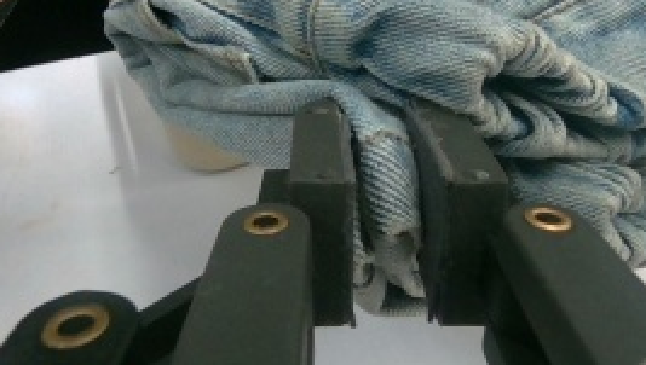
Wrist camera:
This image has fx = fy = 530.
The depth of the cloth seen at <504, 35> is 9.4 cm.
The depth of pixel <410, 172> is 9.7 cm.
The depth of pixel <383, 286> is 10.4 cm.
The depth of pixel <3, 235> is 30.6 cm.
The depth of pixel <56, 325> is 5.9 cm.
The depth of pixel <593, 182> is 11.5 cm.
